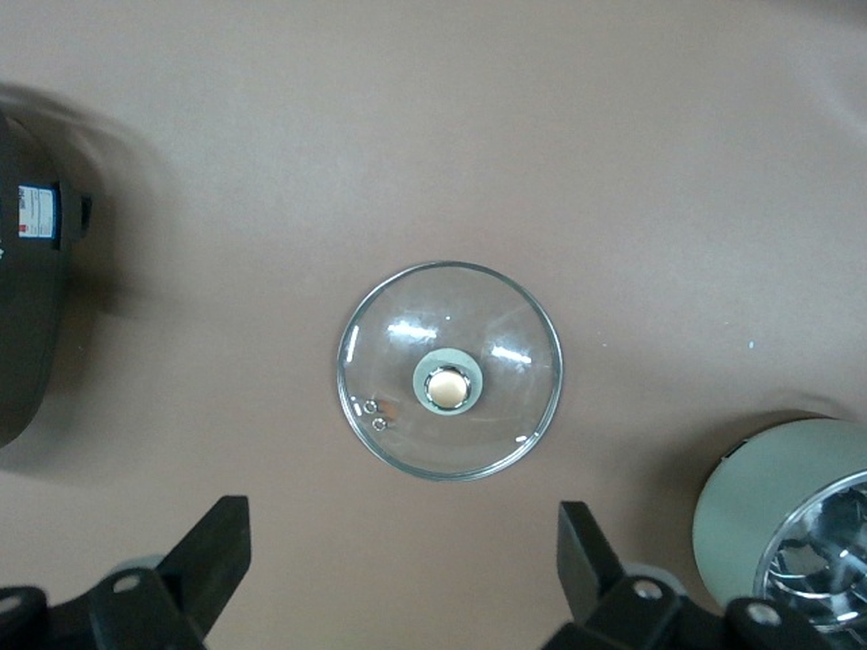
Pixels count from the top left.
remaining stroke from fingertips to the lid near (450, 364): 36 centimeters
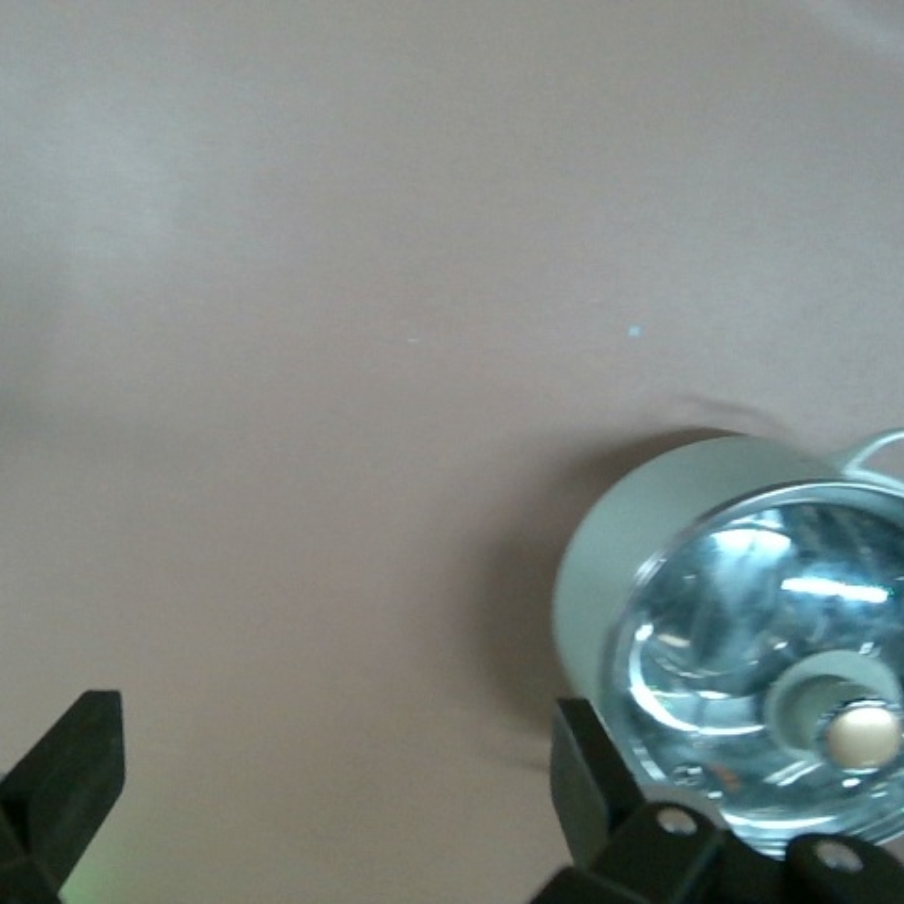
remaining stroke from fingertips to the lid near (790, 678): 22 centimeters
